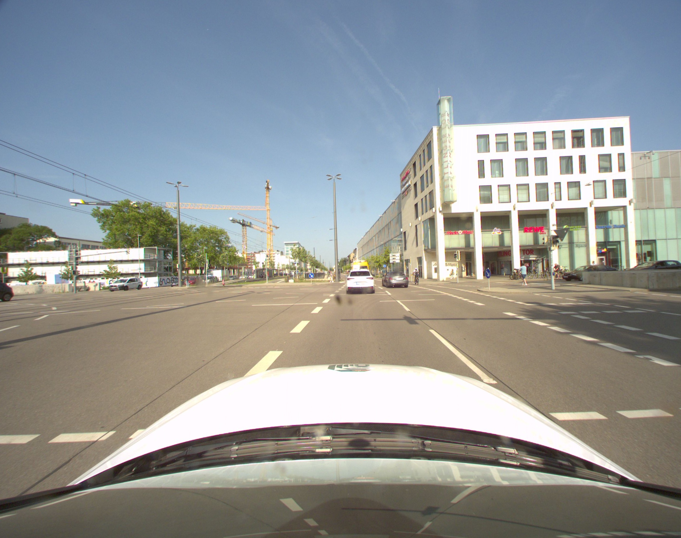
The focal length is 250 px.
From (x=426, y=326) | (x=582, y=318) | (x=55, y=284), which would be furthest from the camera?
(x=55, y=284)

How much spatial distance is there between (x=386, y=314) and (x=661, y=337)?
6227mm

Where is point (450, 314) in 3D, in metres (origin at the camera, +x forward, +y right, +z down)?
(8.33, 3.44, 1.51)

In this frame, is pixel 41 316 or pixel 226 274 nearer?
pixel 41 316

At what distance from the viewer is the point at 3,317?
986 cm

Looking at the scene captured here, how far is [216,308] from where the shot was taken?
1068cm

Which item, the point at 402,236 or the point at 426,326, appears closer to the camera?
the point at 426,326

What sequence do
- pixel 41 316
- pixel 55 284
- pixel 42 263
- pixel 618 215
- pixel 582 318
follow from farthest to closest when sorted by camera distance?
pixel 42 263 → pixel 55 284 → pixel 618 215 → pixel 41 316 → pixel 582 318

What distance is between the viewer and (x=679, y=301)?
9702mm

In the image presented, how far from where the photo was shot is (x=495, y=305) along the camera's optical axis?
997 centimetres

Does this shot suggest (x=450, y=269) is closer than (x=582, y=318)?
No

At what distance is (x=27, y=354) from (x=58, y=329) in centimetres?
286

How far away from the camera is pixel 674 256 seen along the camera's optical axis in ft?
122

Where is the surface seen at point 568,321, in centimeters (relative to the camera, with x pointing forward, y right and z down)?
(702, 614, 148)

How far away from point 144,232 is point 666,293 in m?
83.5

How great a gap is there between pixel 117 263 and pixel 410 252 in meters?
62.5

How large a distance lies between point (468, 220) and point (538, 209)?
8922 millimetres

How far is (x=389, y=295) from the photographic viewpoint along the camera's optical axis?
14477 millimetres

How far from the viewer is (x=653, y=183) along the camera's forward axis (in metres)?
37.5

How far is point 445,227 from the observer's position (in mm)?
38159

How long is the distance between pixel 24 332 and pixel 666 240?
6365cm

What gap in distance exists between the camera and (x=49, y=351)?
16.3ft

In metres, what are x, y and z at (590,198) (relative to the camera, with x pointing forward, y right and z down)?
(34.45, 33.17, -9.15)
